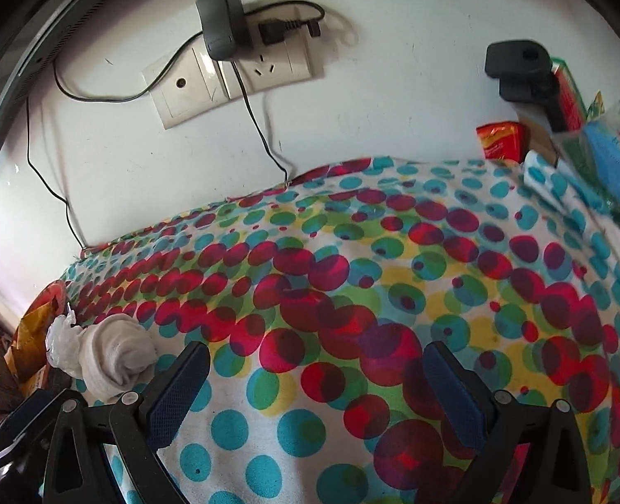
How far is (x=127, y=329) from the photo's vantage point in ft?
0.452

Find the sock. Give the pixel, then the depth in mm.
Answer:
(118, 357), 119 mm

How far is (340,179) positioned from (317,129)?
6.1 centimetres

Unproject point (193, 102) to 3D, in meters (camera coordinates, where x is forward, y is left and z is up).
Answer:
(0.213, 0.122, 0.159)

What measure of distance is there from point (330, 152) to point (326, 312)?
0.627ft

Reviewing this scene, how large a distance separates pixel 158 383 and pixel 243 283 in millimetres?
123

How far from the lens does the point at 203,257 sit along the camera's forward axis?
9.10 inches

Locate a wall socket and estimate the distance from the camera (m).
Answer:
(230, 78), 0.200 m

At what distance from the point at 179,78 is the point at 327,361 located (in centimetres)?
28.9

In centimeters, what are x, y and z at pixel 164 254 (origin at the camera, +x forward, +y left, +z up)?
(25.6, 16.6, -0.1)

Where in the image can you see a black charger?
(223, 24)

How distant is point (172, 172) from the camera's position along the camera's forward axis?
0.274m

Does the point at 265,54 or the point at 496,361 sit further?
the point at 265,54

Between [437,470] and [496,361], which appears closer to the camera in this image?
[437,470]

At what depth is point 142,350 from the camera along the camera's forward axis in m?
0.136

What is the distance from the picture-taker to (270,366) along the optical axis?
0.445ft

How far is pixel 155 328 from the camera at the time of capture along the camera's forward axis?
7.03 inches

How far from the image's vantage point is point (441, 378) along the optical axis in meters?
0.082

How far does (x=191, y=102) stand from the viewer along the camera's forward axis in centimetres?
21.3

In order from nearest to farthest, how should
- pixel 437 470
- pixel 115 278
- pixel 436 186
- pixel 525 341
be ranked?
pixel 437 470 → pixel 525 341 → pixel 436 186 → pixel 115 278
